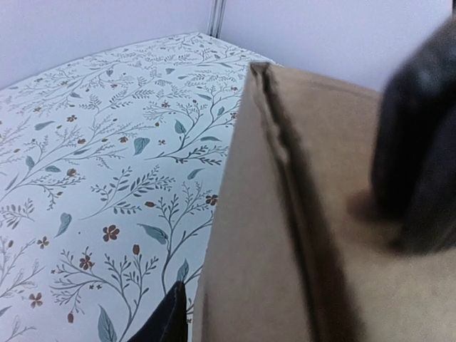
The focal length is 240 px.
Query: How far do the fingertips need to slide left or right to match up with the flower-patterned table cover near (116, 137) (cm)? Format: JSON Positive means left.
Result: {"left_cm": 13.9}
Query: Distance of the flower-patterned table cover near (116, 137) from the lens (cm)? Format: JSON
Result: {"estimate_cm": 28.5}
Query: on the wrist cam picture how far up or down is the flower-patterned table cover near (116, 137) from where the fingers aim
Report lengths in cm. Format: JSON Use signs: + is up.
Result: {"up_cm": 0.2}
